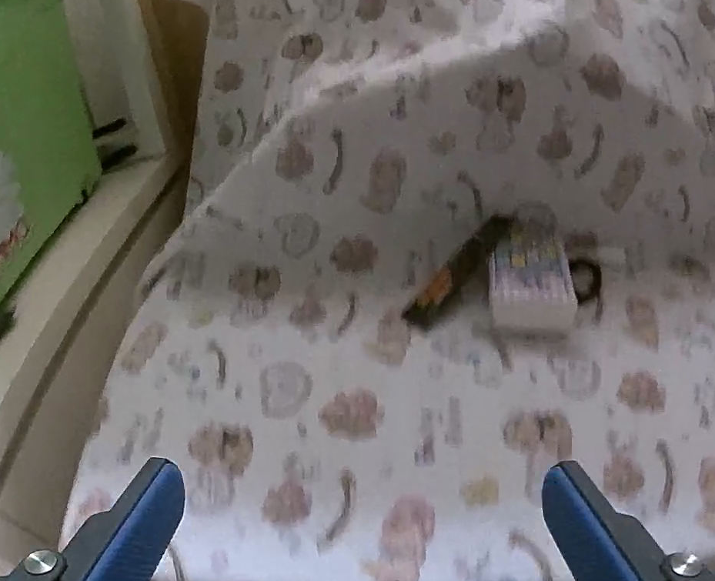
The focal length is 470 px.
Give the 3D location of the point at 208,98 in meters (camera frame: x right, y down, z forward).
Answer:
(-0.149, -0.195, 0.432)

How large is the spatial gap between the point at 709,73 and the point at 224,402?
0.417 m

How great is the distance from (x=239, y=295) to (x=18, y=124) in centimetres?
25.2

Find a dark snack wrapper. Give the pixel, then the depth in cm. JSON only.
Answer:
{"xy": [452, 279], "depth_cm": 29.4}

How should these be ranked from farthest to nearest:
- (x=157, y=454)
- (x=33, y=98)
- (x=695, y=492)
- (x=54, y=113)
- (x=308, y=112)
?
(x=54, y=113) → (x=33, y=98) → (x=308, y=112) → (x=157, y=454) → (x=695, y=492)

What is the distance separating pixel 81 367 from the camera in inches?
13.47

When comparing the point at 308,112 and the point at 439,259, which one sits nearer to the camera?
the point at 308,112

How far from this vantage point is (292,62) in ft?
1.228

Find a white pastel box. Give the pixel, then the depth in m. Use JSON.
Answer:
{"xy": [531, 279], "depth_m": 0.270}

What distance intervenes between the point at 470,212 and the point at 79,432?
34.9 cm

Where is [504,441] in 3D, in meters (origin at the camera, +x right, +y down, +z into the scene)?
(0.075, 0.076, 0.224)

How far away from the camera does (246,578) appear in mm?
181

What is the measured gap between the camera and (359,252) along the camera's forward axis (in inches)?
13.30

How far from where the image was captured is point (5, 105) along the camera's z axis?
284 mm

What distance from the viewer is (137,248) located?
1.443ft

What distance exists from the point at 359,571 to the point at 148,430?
14.6cm

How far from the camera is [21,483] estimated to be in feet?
0.840

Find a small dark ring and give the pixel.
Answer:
(587, 279)

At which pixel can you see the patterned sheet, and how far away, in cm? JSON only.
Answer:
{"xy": [362, 402], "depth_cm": 25.2}

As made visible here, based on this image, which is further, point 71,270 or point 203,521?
point 71,270

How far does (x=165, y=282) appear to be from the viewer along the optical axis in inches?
13.01
